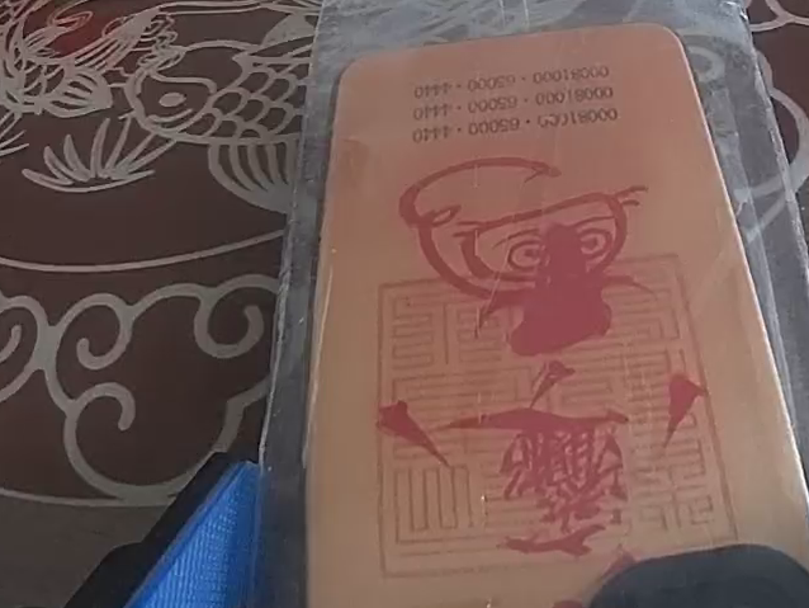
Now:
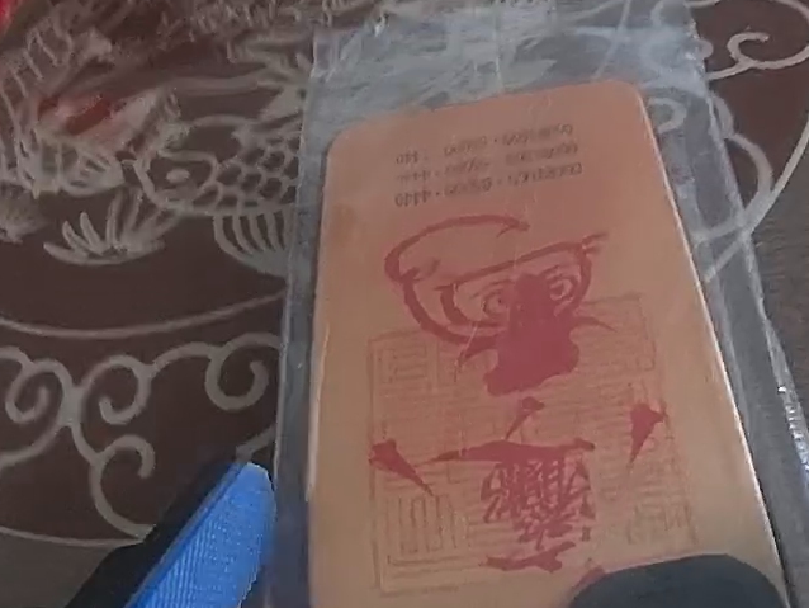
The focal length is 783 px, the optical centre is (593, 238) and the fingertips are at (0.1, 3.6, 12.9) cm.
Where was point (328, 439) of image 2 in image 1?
[330, 398]
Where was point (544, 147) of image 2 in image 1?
[577, 89]
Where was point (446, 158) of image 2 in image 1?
[470, 93]
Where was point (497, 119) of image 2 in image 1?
[526, 56]
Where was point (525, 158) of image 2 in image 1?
[556, 98]
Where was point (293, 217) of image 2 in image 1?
[298, 150]
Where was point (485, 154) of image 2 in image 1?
[512, 92]
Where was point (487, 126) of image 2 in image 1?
[515, 62]
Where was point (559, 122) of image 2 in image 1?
[594, 63]
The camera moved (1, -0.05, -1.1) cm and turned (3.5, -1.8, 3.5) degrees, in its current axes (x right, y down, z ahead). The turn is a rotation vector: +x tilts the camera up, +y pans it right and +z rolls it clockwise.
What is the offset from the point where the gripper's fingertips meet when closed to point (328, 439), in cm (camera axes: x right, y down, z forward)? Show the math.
Same point in image 1: (330, 398)
Lens distortion: too large to triangulate
Depth ≈ 10.4 cm
Right of the camera ≈ -3.8 cm
Down from the camera ≈ 2.9 cm
Offset = (right, down, depth) − fingertips = (-3.8, 2.9, 10.4) − (0.1, 3.6, 12.9) = (-3.9, -0.7, -2.5) cm
Would closing now pinch that exact spot? maybe
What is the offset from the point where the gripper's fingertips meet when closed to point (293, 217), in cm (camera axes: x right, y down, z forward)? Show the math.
Same point in image 1: (298, 150)
Lens distortion: significant, but it mostly cancels in the depth
Corrected for the turn = (298, 150) rotated by (-3.5, 1.8, -3.5) degrees = (324, 216)
Parallax in x = 324 − 293 = 31 px
Pixels from centre = 324 − 593 = -269 px
Depth = (focal length × move right − pixels from centre × move ahead) / parallax = (783 × 1 − (-269) × (-1.1)) / 31 = (783 − 295.9) / 31 = 487.1 / 31 = 15.7 cm
Right of the camera ≈ -6.3 cm
Down from the camera ≈ -0.4 cm
Offset = (right, down, depth) − fingertips = (-6.3, -0.4, 15.7) − (0.1, 3.6, 12.9) = (-6.4, -4.0, 2.8) cm
Would closing now pinch that exact spot? no
